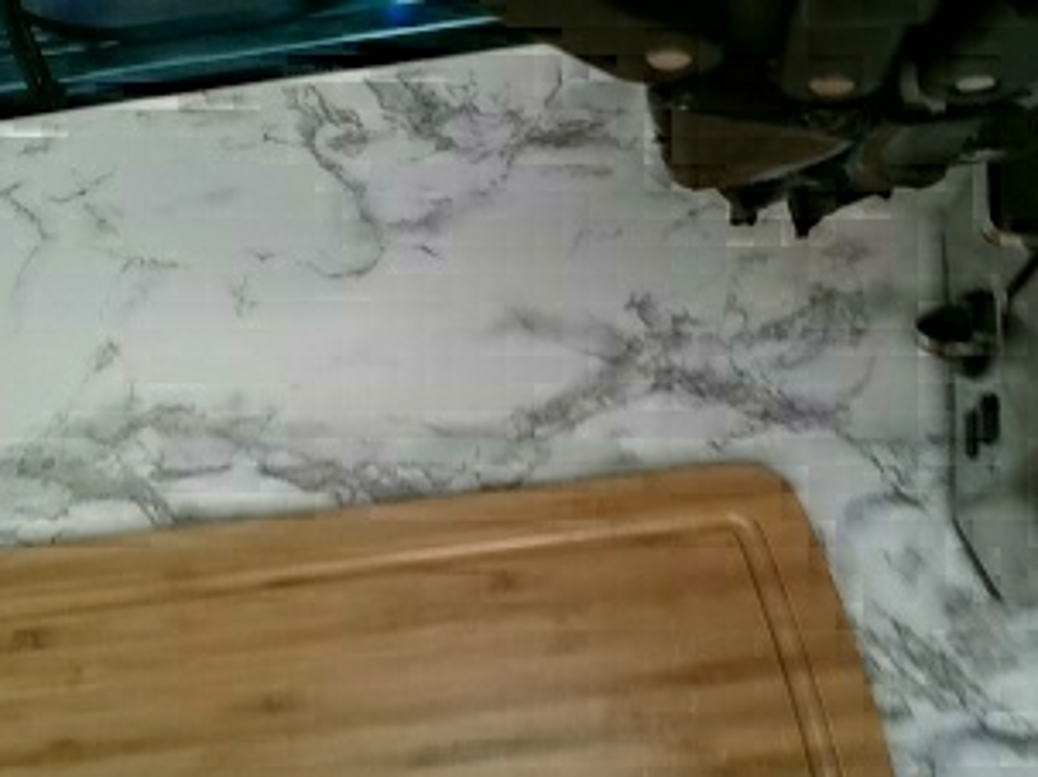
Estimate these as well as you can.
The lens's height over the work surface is 37 cm.
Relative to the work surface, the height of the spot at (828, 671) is 2 cm.
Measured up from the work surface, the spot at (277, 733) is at 2 cm.
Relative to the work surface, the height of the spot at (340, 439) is 0 cm.
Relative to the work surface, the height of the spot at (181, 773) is 2 cm.
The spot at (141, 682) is 2 cm above the work surface.
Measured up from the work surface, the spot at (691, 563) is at 2 cm.
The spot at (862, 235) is 0 cm above the work surface.
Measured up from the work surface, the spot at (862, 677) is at 2 cm.
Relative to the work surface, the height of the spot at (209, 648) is 2 cm.
